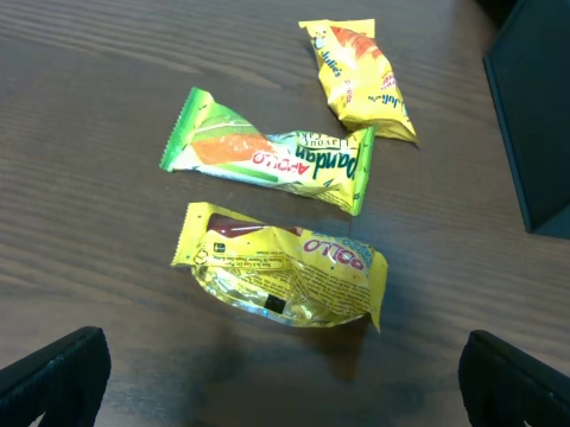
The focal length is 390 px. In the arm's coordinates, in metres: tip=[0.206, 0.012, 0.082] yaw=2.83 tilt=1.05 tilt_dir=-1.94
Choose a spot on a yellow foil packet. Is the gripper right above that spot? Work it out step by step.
Yellow foil packet: at (301, 276)
Where the gripper would land: (258, 404)
Offset right in the picture ≈ 0.018 m
Offset up in the picture ≈ 0.052 m
Picture right, in the arm's axes = (cos(yaw), sin(yaw)) = (cos(2.83), sin(2.83)) = (-0.952, 0.307)
Picture up, in the arm's axes = (-sin(yaw), cos(yaw)) = (-0.307, -0.952)
Move = offset right * picture right + offset up * picture up = 0.018 * (-0.952, 0.307) + 0.052 * (-0.307, -0.952) = (-0.033, -0.044) m
Target = tip + move = (0.206, 0.012) + (-0.033, -0.044) = (0.173, -0.032) m
Distance to move = sqrt((-0.033)^2 + (-0.044)^2) = 0.055 m
Lined up (within 0.02 m)? 0.055 >= 0.02, so no
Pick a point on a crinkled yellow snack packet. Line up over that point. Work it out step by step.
Crinkled yellow snack packet: at (365, 99)
Where the gripper would land: (258, 404)
Offset right in the picture ≈ 0.063 m
Offset up in the picture ≈ 0.180 m
Picture right, in the arm's axes = (cos(yaw), sin(yaw)) = (cos(2.83), sin(2.83)) = (-0.952, 0.307)
Picture up, in the arm's axes = (-sin(yaw), cos(yaw)) = (-0.307, -0.952)
Move = offset right * picture right + offset up * picture up = 0.063 * (-0.952, 0.307) + 0.180 * (-0.307, -0.952) = (-0.115, -0.152) m
Target = tip + move = (0.206, 0.012) + (-0.115, -0.152) = (0.091, -0.140) m
Distance to move = sqrt((-0.115)^2 + (-0.152)^2) = 0.191 m
Lined up before the move (within 0.02 m)? 0.191 >= 0.02, so no
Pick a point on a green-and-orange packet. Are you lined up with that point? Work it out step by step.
Green-and-orange packet: at (309, 164)
Where the gripper would land: (258, 404)
Offset right in the picture ≈ 0.023 m
Offset up in the picture ≈ 0.123 m
Picture right, in the arm's axes = (cos(yaw), sin(yaw)) = (cos(2.83), sin(2.83)) = (-0.952, 0.307)
Picture up, in the arm's axes = (-sin(yaw), cos(yaw)) = (-0.307, -0.952)
Move = offset right * picture right + offset up * picture up = 0.023 * (-0.952, 0.307) + 0.123 * (-0.307, -0.952) = (-0.060, -0.110) m
Target = tip + move = (0.206, 0.012) + (-0.060, -0.110) = (0.146, -0.098) m
Distance to move = sqrt((-0.060)^2 + (-0.110)^2) = 0.125 m
Lined up (within 0.02 m)? 0.125 >= 0.02, so no
